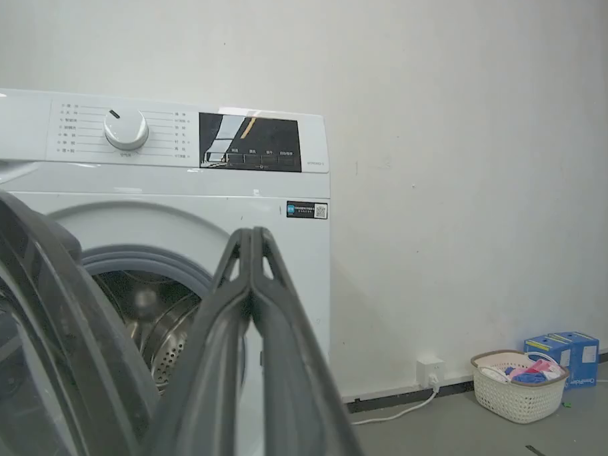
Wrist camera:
Please tell me whether the point at (225, 53) or the point at (451, 63) is farther from the camera.
Answer: point at (451, 63)
Please tell me whether the point at (382, 302) or the point at (147, 178) is farther from the camera.
Answer: point at (382, 302)
Please tell me whether the point at (159, 233) or the point at (439, 419) is farther from the camera.
Answer: point at (439, 419)
depth from camera for the point at (399, 315)
I need it in cm. Number only.
Answer: 122.3
How much distance lies between the point at (382, 302) and the point at (147, 178), point to point? I need it in cm. Number only.
Answer: 97.6
what is distance between the point at (399, 315) and the point at (159, 233)
I need it in cm. Number only.
Answer: 100.8
